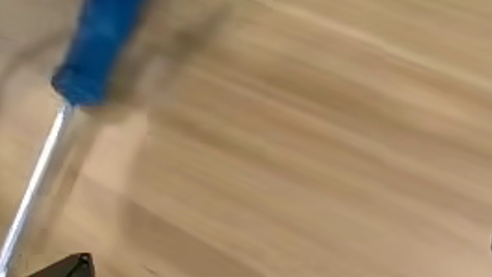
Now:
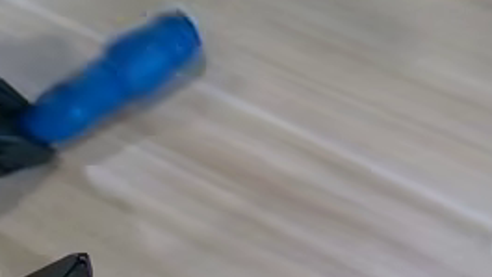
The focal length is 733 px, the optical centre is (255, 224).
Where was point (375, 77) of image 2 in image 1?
out of view
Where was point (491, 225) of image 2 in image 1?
out of view
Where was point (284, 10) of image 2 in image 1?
out of view
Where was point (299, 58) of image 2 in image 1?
out of view
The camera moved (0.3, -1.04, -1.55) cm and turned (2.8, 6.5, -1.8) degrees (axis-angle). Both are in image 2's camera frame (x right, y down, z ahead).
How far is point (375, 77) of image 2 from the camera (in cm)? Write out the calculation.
Same point in image 1: out of view, so can't triangulate
Estimated depth ≈ 23.8 cm
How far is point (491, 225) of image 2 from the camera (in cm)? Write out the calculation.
Same point in image 1: out of view, so can't triangulate
Estimated depth ≈ 21.5 cm
